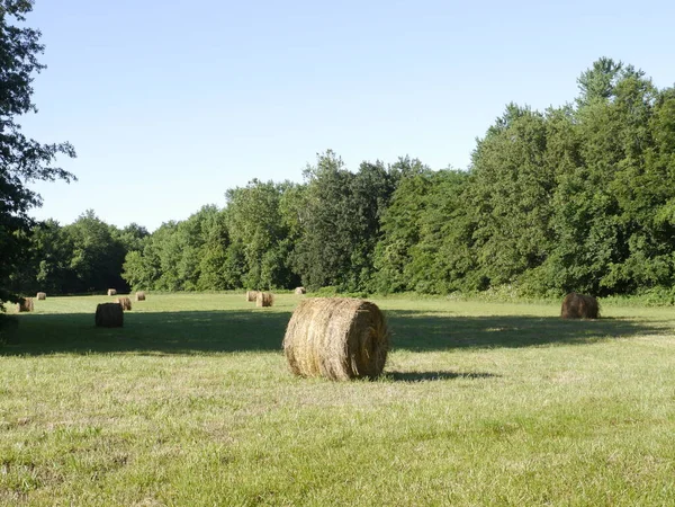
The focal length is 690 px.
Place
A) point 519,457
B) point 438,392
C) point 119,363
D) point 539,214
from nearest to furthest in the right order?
point 519,457 → point 438,392 → point 119,363 → point 539,214

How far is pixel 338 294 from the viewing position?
70.9m

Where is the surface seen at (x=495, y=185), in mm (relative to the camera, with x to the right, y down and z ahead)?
(12884, -5548, 56500)

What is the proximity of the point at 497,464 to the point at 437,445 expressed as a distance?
852mm

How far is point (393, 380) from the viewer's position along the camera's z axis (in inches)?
474

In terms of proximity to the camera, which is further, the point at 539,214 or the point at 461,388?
the point at 539,214

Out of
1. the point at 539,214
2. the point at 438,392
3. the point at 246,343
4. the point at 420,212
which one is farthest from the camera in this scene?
the point at 420,212

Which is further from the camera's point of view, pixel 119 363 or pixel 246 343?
pixel 246 343

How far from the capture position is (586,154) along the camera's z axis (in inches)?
1941

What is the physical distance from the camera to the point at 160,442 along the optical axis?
288 inches

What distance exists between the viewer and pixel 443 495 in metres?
5.59

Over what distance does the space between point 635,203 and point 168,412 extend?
40395 mm

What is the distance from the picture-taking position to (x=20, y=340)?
20.7 metres

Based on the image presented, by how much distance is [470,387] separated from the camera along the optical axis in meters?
11.1

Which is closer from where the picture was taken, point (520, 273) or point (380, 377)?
point (380, 377)

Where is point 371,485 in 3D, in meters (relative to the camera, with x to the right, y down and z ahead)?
(0.29, 1.94, 5.82)

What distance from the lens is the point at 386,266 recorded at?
7012 centimetres

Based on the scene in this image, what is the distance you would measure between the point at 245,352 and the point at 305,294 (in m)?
53.3

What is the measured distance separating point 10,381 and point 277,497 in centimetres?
774

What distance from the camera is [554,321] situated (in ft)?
94.2

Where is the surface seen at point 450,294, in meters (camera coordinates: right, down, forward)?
(9.84, 3.57, 60.31)

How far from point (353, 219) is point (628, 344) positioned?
184 ft

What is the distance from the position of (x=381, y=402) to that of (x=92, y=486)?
4.58 meters
